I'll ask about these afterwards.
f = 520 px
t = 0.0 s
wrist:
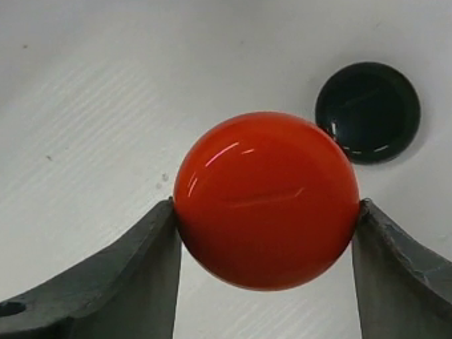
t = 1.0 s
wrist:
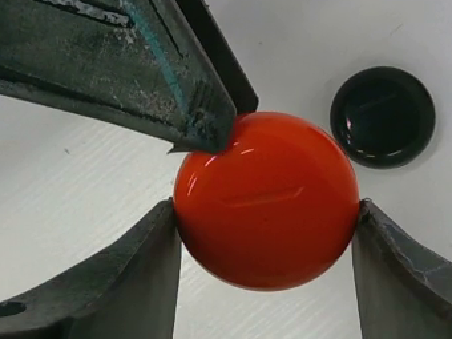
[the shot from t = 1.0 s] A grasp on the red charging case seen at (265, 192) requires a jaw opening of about 46 mm.
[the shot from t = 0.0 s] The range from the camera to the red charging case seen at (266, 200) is 127 mm.
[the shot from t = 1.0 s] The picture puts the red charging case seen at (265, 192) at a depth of 127 mm.
